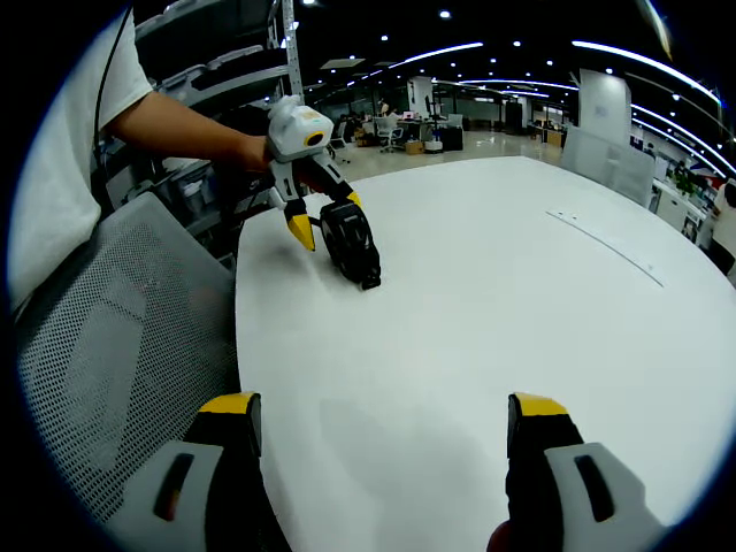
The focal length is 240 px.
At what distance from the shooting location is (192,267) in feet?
0.86

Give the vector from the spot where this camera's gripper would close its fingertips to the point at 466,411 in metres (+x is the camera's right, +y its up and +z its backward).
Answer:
(0.064, -0.037, -0.034)

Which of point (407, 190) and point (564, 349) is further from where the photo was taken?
point (407, 190)

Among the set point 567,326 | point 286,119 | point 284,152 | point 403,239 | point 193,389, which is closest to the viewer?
point 193,389

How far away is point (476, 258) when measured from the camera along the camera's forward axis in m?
0.31

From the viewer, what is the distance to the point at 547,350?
184 millimetres

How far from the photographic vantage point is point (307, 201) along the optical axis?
0.57 meters

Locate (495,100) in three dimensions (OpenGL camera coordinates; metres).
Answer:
(2.991, 4.624, -4.381)

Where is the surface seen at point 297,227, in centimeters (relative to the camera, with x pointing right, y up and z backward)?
(-10.3, 7.0, -29.5)

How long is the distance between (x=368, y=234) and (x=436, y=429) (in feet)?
0.69

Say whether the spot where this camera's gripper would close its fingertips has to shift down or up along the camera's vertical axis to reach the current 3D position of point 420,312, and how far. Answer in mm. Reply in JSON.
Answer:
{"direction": "up", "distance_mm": 31}

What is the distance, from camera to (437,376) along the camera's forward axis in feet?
0.61

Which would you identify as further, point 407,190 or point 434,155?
point 434,155

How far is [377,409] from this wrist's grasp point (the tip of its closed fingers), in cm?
5.9

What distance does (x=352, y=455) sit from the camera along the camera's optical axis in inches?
5.62

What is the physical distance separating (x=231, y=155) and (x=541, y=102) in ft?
23.20

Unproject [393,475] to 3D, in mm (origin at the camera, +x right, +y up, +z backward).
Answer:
(11, -133, -128)

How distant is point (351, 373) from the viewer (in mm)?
200

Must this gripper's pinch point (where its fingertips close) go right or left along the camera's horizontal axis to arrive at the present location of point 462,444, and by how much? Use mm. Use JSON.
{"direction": "right", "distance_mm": 57}

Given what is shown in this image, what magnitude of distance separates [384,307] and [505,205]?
363 millimetres

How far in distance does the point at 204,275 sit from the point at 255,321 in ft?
0.38

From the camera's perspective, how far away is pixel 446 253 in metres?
0.32

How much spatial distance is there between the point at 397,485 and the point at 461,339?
5.49 inches

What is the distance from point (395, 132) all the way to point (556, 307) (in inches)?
195.97

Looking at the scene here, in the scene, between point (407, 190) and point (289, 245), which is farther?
point (407, 190)

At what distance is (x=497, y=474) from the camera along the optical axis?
114 mm

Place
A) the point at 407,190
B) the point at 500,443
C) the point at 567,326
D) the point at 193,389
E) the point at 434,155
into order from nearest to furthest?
the point at 500,443
the point at 193,389
the point at 567,326
the point at 407,190
the point at 434,155
